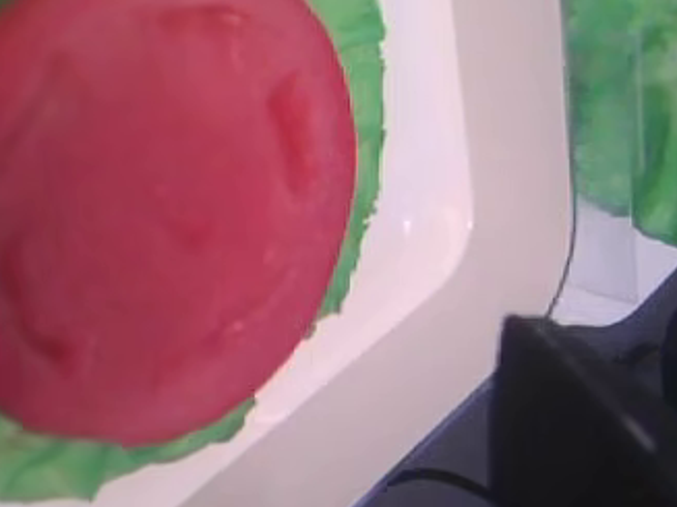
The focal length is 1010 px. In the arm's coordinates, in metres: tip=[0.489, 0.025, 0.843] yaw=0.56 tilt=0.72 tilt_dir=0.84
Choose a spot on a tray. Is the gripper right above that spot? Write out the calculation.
Tray: pixel (481, 83)
Where the gripper would land: (102, 292)
Offset right in the picture ≈ 0.147 m
Offset up in the picture ≈ 0.009 m
Picture right, in the arm's axes = (cos(yaw), sin(yaw)) = (cos(0.56), sin(0.56)) = (0.847, 0.531)
Picture up, in the arm's axes = (-sin(yaw), cos(yaw)) = (-0.531, 0.847)
Move = offset right * picture right + offset up * picture up = 0.147 * (0.847, 0.531) + 0.009 * (-0.531, 0.847) = (0.120, 0.086) m
New position = tip + move = (0.489, 0.025) + (0.120, 0.086) = (0.609, 0.111) m
Distance to move = sqrt(0.120^2 + 0.086^2) = 0.148 m
Lined up (within 0.02 m)? 0.148 >= 0.02, so no
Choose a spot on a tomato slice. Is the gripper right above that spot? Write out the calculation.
Tomato slice: pixel (139, 185)
Where the gripper would land: (102, 292)
Offset right in the picture ≈ 0.006 m
Offset up in the picture ≈ 0.014 m
Picture right, in the arm's axes = (cos(yaw), sin(yaw)) = (cos(0.56), sin(0.56)) = (0.847, 0.531)
Picture up, in the arm's axes = (-sin(yaw), cos(yaw)) = (-0.531, 0.847)
Move = offset right * picture right + offset up * picture up = 0.006 * (0.847, 0.531) + 0.014 * (-0.531, 0.847) = (-0.002, 0.015) m
New position = tip + move = (0.489, 0.025) + (-0.002, 0.015) = (0.487, 0.040) m
Distance to move = sqrt((-0.002)^2 + 0.015^2) = 0.015 m
Lined up (within 0.02 m)? 0.015 < 0.02, so yes
